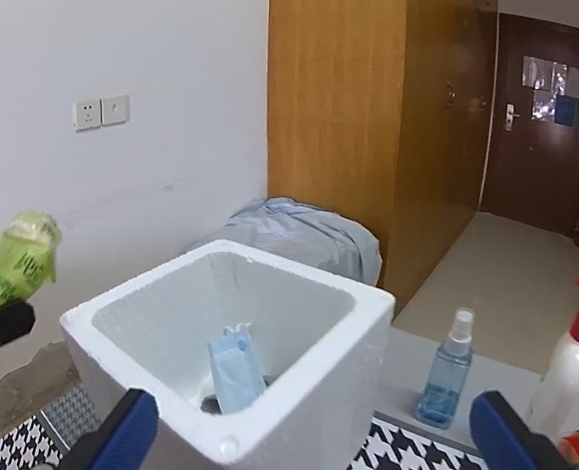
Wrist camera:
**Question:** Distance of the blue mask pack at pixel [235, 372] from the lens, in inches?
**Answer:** Roughly 11.4 in.

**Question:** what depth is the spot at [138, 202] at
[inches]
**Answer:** Roughly 45.7 in.

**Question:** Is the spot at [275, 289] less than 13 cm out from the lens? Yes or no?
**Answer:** No.

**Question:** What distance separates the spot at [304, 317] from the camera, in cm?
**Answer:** Roughly 29.6 cm.

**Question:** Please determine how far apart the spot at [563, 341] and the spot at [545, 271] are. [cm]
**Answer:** Roughly 260.8 cm.

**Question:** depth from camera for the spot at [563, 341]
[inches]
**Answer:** Roughly 9.0 in.

